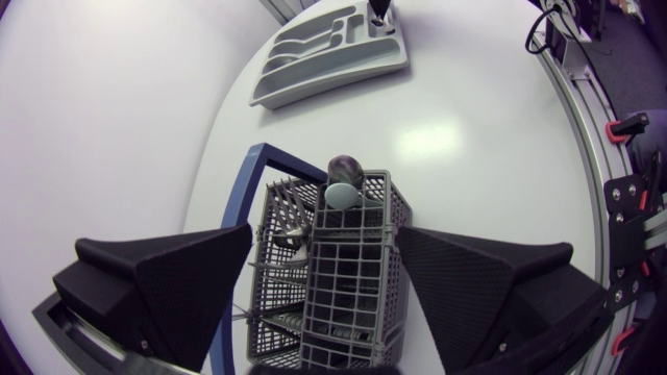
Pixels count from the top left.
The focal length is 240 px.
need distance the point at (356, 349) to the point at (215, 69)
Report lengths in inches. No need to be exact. It's about 36 in.
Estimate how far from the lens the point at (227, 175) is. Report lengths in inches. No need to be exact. The camera is 22 in from the point at (227, 175).
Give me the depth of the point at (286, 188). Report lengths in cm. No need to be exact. Its depth is about 26 cm.
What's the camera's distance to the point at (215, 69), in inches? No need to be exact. About 30 in.
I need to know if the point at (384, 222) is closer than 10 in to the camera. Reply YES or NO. YES.
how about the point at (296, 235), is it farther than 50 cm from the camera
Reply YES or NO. NO.
